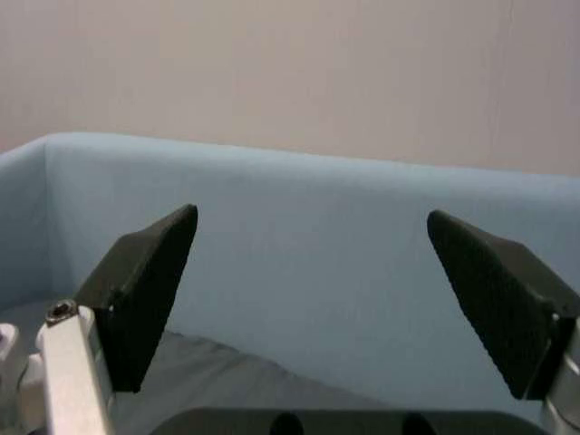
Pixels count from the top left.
Judging from the image, how far is the point at (161, 375) from the point at (86, 270) (centimetres)? Roughly is fine. -> 48 cm
please estimate depth for the point at (108, 33)
[centimetres] Roughly is fine. -> 83 cm
From the camera, how far is the point at (207, 160) (centimetres)? Roughly is fine. -> 72 cm
What's the range from the camera to the point at (86, 270) (centimetres)? Roughly is fine. -> 88 cm
